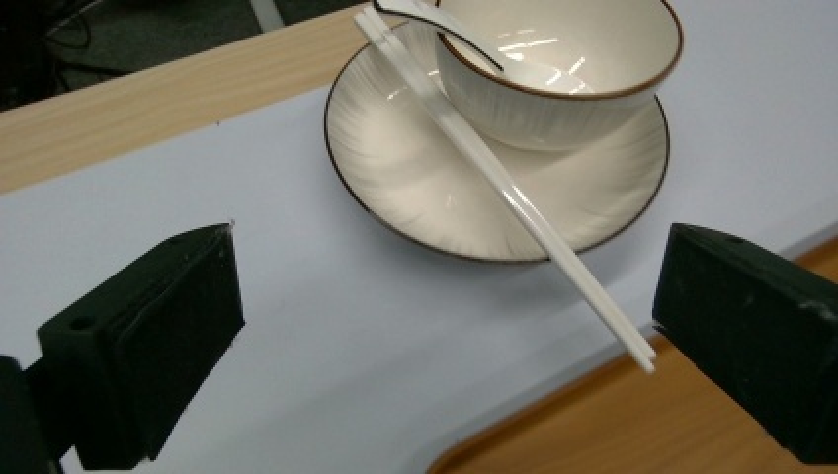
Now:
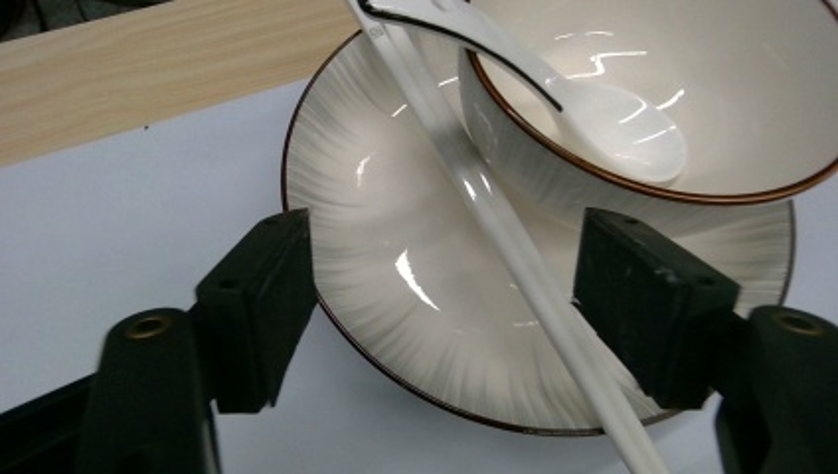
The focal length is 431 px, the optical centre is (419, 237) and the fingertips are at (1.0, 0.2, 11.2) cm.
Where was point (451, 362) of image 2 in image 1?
[451, 239]
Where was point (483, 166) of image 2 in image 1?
[458, 113]
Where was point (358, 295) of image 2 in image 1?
[385, 204]
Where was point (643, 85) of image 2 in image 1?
[558, 61]
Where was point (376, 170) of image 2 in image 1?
[386, 135]
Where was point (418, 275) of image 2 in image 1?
[422, 194]
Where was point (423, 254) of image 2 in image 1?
[425, 181]
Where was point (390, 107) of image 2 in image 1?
[388, 93]
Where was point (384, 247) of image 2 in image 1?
[398, 180]
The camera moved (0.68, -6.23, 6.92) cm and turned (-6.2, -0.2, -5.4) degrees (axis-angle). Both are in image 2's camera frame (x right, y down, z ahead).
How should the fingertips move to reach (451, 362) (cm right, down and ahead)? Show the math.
Match in image 1: (451, 239)
Lens distortion: small
Without the rotation = (451, 239) rotated by (6.2, 0.2, 5.4) degrees = (455, 195)
Disparity in y = 195 − 362 = -167 px
Pixels from centre = 195 − 237 = -42 px
Depth = (focal length × move down − pixels from centre × move ahead) ÷ disparity = (431 × (-6.23) − (-42) × 6.92) ÷ (-167) = (-2685.13 − (-290.64)) ÷ (-167) = -2394.49 ÷ (-167) = 14.3 cm
Right of the camera = (x − centre x) × depth ÷ focal length = (451 − 419) × 14.3 ÷ 431 = 1.1 cm
Down from the camera = (y − centre y) × depth ÷ focal length = (362 − 237) × 14.3 ÷ 431 = 4.1 cm
From the fingertips = (right, down, depth) − fingertips = (1.1, 4.1, 14.3) − (1.0, 0.2, 11.2) = (0.1, 3.9, 3.1) cm
Between the fingers? no
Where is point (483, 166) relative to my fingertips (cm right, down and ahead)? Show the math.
Match in image 1: (458, 113)
Lens distortion: small
Without the rotation = (458, 113) rotated by (6.2, 0.2, 5.4) degrees = (475, 65)
Disparity in y = 65 − 166 = -101 px
Pixels from centre = 65 − 237 = -172 px
Depth = (focal length × move down − pixels from centre × move ahead) ÷ disparity = (431 × (-6.23) − (-172) × 6.92) ÷ (-101) = (-2685.13 − (-1190.24)) ÷ (-101) = -1494.89 ÷ (-101) = 14.8 cm
Right of the camera = (x − centre x) × depth ÷ focal length = (483 − 419) × 14.8 ÷ 431 = 2.2 cm
Down from the camera = (y − centre y) × depth ÷ focal length = (166 − 237) × 14.8 ÷ 431 = -2.4 cm
From the fingertips = (right, down, depth) − fingertips = (2.2, -2.4, 14.8) − (1.0, 0.2, 11.2) = (1.2, -2.6, 3.6) cm
Between the fingers? no
